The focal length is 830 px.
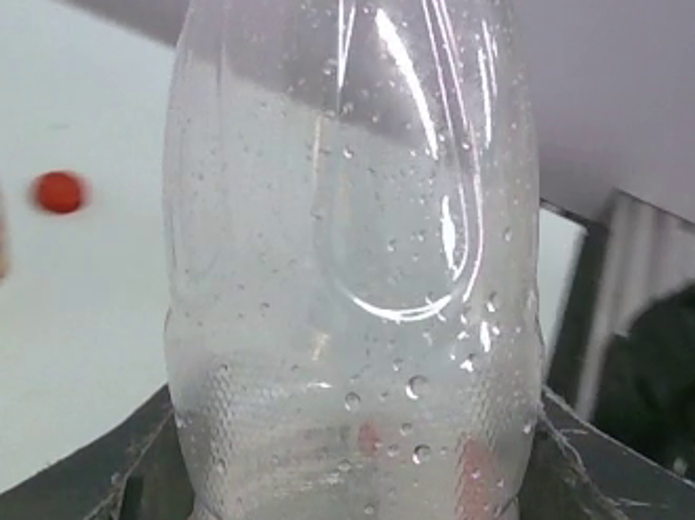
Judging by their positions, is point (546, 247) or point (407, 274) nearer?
point (407, 274)

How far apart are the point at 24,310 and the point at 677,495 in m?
0.57

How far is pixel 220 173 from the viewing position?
11.3 centimetres

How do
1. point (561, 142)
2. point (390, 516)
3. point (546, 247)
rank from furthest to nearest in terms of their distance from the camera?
point (561, 142) → point (546, 247) → point (390, 516)

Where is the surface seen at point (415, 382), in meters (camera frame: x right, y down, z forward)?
(0.009, 0.016, 0.108)

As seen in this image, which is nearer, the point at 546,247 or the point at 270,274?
the point at 270,274

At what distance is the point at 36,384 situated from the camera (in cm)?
54.8

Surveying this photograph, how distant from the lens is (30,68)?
77.7 centimetres

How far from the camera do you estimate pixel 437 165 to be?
109mm

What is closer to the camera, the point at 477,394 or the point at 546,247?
the point at 477,394

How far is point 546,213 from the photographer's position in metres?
0.81

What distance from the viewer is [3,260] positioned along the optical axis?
0.59 meters

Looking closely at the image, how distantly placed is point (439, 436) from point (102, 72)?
0.76 meters

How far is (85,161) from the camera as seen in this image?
70.7 cm

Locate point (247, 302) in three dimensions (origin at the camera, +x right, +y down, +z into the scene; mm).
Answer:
(-13, 6, 111)

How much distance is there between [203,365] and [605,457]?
0.05 meters

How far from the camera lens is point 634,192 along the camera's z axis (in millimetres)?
847

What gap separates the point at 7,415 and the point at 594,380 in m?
0.44

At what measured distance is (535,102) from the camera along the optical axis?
82.6 cm

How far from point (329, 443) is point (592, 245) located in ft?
2.42

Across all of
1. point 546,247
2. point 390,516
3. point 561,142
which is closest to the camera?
point 390,516

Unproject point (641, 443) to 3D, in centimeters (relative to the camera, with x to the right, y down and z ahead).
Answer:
(20.9, 13.0, 57.4)
